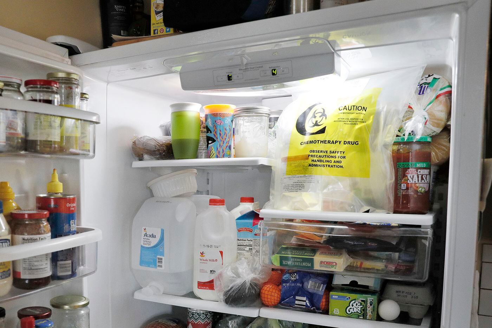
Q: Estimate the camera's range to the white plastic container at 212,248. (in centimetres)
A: 132.2 cm
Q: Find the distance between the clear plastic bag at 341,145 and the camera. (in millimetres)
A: 1149 mm
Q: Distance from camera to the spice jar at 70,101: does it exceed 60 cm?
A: Yep
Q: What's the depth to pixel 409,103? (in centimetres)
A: 116.6 cm
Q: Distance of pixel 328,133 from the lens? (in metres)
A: 1.164 m
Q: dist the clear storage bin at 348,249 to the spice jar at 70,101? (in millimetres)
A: 657 mm
